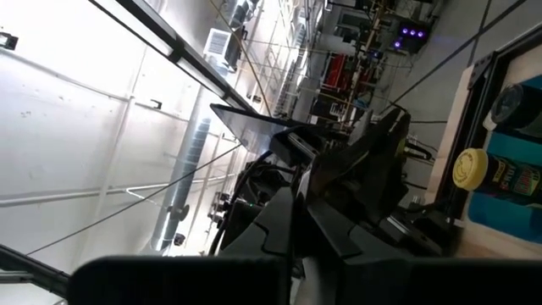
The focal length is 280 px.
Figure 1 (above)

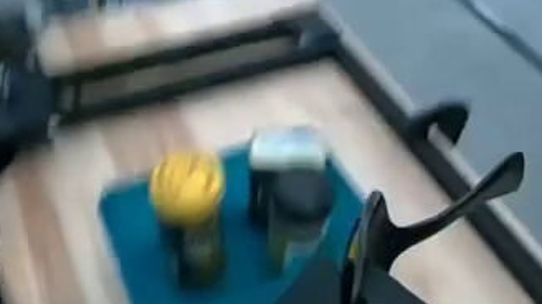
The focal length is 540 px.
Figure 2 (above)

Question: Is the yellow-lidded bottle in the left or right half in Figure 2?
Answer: Left.

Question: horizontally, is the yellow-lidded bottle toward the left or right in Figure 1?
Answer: Right.

